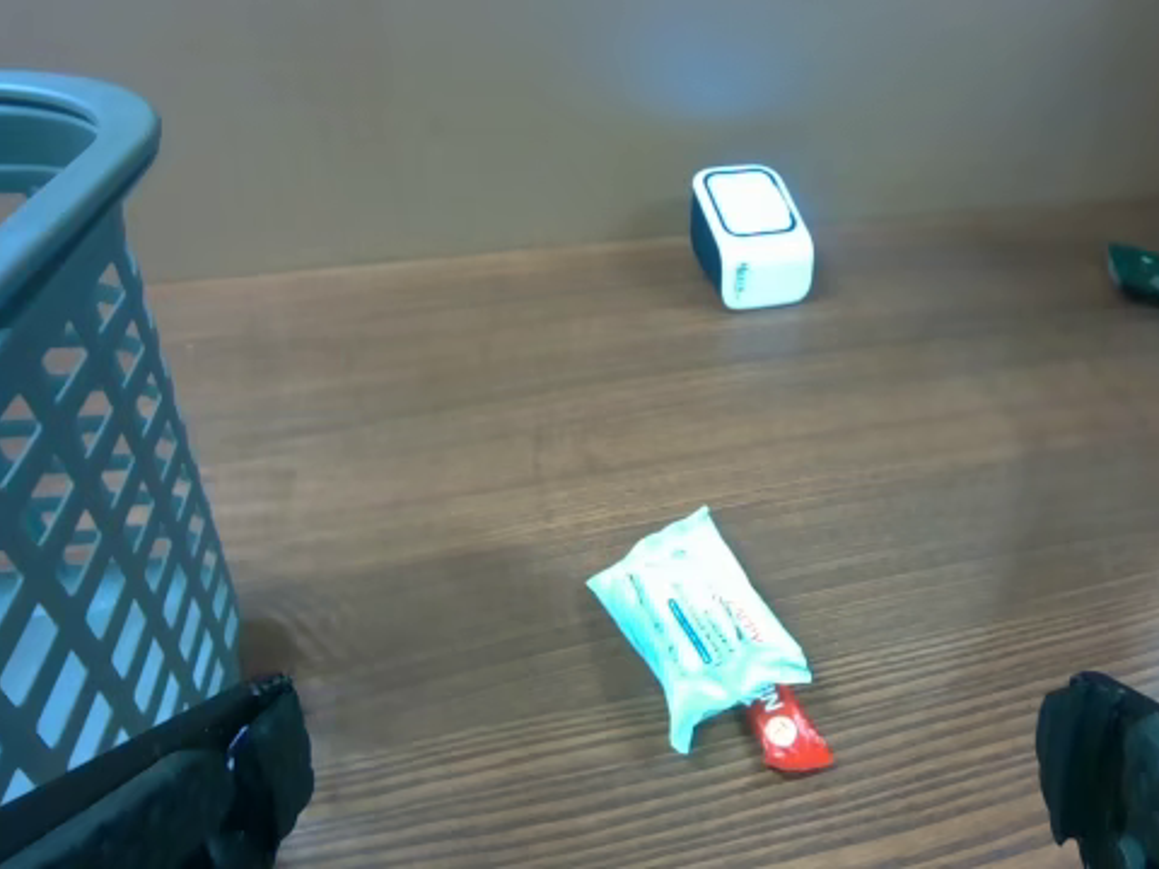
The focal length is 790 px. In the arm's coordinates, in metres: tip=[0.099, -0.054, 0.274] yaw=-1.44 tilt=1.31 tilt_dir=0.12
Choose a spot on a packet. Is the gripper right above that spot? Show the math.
Packet: at (701, 628)
Going straight down, the gripper lands: below the picture
Gap right in the picture ≈ 0.020 m
Gap up in the picture ≈ 0.191 m
Picture right, in the arm's axes = (cos(yaw), sin(yaw)) = (cos(-1.44), sin(-1.44)) = (0.130, -0.991)
Picture up, in the arm's axes = (-sin(yaw), cos(yaw)) = (0.991, 0.130)
Move = gap right × picture right + gap up × picture up = 0.020 × (0.130, -0.991) + 0.191 × (0.991, 0.130) = (0.192, 0.005) m
Goal = tip + move = (0.099, -0.054) + (0.192, 0.005) = (0.291, -0.049) m
Distance to move = √(0.192² + 0.005²) = 0.192 m
Lined up (within 0.02 m)? 0.192 ≥ 0.02, so no
